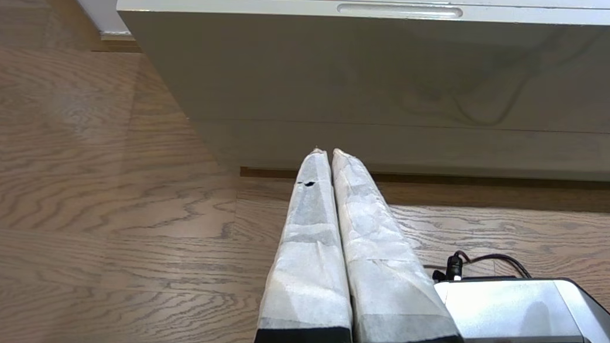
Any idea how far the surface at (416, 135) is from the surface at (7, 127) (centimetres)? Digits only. 103.5
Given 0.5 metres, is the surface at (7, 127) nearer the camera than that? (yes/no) no
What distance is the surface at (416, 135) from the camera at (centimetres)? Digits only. 66.0
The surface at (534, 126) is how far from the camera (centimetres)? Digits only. 60.5
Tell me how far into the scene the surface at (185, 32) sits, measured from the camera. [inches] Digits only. 16.1
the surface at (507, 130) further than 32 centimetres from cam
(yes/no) yes
